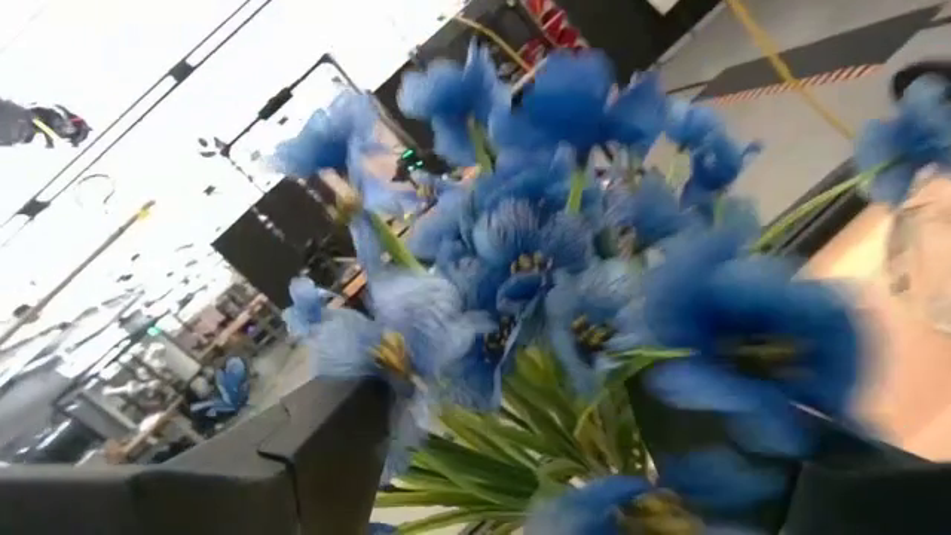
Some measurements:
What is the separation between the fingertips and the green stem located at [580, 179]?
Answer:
Approximately 4cm.
